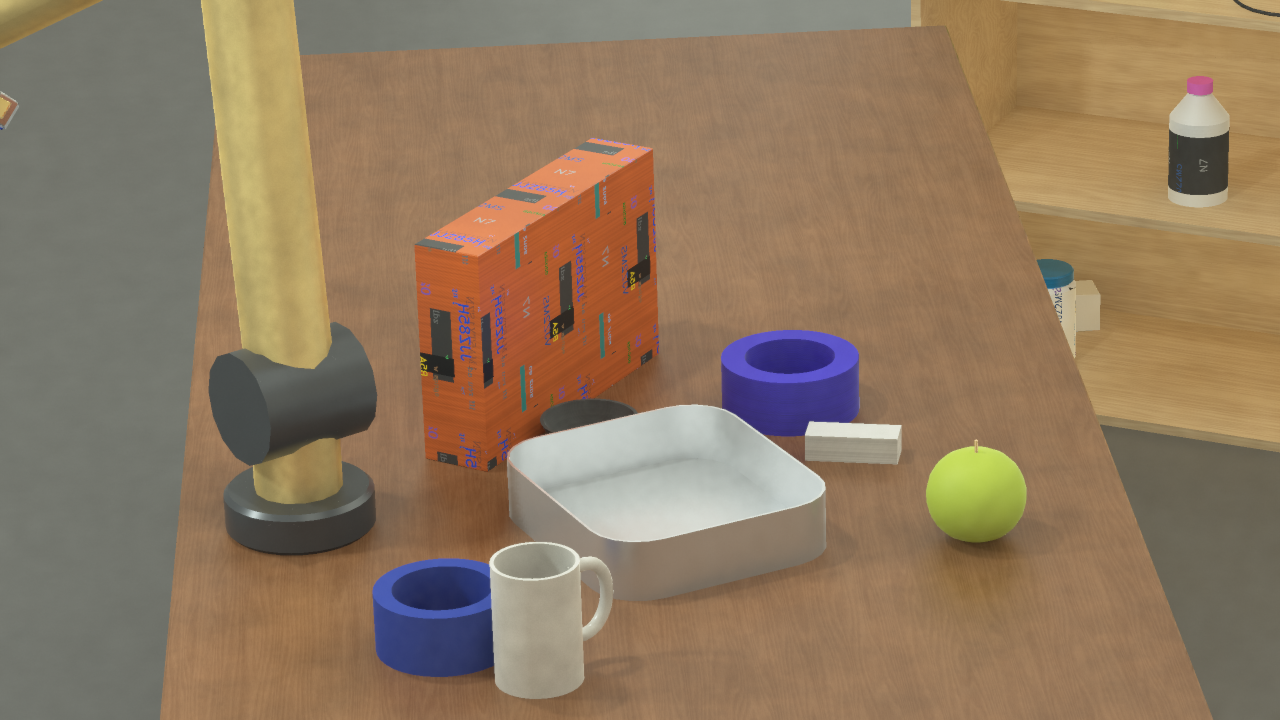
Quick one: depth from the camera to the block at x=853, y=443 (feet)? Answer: Looks like 11.9 feet.
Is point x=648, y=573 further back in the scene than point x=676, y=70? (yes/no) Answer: No
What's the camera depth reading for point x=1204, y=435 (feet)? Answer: 17.0 feet or so.
